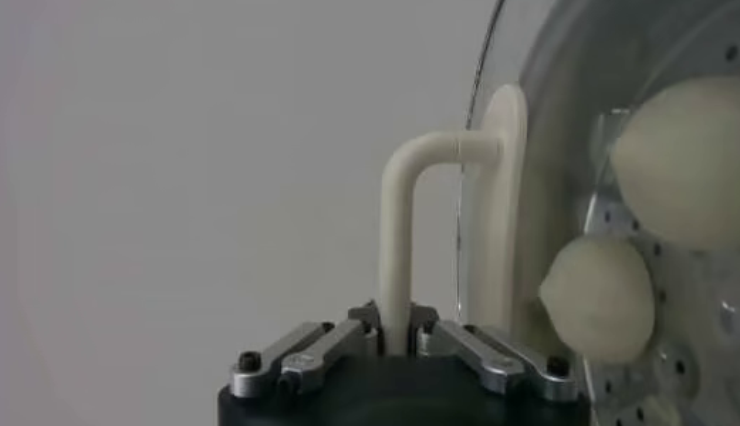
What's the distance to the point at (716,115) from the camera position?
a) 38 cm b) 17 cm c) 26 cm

b) 17 cm

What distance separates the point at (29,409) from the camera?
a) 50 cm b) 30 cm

a) 50 cm

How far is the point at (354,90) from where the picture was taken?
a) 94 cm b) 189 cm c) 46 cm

c) 46 cm

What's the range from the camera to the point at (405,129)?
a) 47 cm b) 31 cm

a) 47 cm

